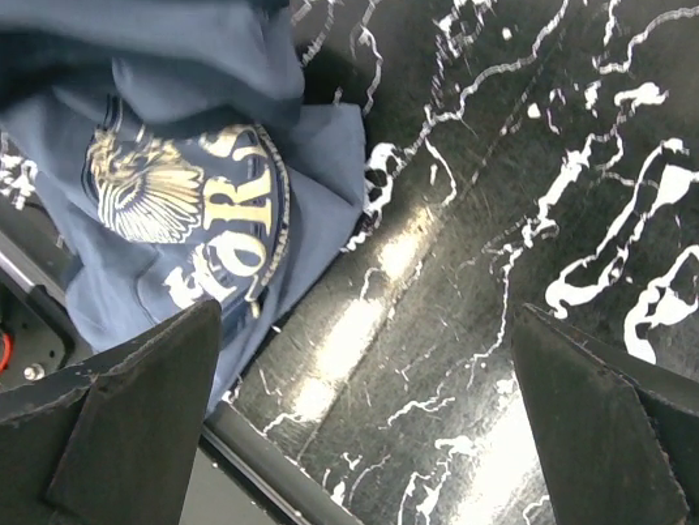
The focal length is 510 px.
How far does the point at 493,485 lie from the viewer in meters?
0.277

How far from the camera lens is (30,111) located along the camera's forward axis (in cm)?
26.7

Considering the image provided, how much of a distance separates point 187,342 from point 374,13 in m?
0.266

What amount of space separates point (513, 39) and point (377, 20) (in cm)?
8.7

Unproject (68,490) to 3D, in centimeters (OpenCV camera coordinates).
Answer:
(-4.2, 3.4, 7.8)

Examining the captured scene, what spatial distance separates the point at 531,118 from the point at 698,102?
8.0cm

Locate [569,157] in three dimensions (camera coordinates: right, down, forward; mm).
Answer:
(118, -56, 267)

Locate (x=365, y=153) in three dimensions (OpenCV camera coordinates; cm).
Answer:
(1.0, -6.8, 31.6)

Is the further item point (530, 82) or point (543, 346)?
point (530, 82)

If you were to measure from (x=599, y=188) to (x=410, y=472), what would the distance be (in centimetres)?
19.0

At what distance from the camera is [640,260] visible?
25.1 cm

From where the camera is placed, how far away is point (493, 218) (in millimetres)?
283

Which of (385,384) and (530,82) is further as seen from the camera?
(385,384)

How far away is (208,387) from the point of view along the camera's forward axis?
0.460 feet

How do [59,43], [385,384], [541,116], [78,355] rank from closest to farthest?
1. [59,43]
2. [541,116]
3. [385,384]
4. [78,355]

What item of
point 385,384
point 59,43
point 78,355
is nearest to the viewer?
point 59,43

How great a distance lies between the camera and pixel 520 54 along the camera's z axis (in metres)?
0.280

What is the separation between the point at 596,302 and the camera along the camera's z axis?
259mm

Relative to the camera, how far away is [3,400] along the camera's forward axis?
3.30 inches

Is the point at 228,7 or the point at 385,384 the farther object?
the point at 385,384

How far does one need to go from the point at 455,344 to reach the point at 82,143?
0.237 metres

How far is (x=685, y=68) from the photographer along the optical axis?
24.6 cm

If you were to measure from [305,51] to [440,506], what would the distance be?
11.55 inches
